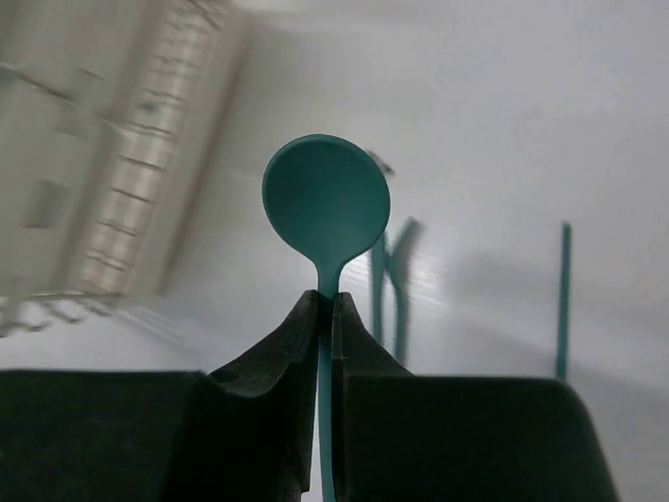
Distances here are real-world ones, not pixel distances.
### Work out how far the spot at (369, 187) is from the spot at (294, 242). Tell me briefly.
I get 31 mm.

### What is the range offset of the spot at (507, 224) behind the spot at (294, 242)? Tell me briefly.
My estimate is 138 mm.

### What's the range from the camera to the spot at (369, 187)? Tell me briefly.
About 130 mm from the camera.

### Which would the camera see as farther away: the spot at (105, 463) or the spot at (550, 82)? Tell me briefly.
The spot at (550, 82) is deeper.

### Please determine how far apart the spot at (275, 265) and the spot at (507, 224) are. Tell me briefly.
I'd say 181 mm.

### Which is the closer of the two, the spot at (275, 265) or the spot at (19, 281)? Tell me briefly.
It looks like the spot at (19, 281) is nearer.

### Distance of the spot at (550, 82) relative to the spot at (19, 281)? Tell me briefly.
366 mm or so.

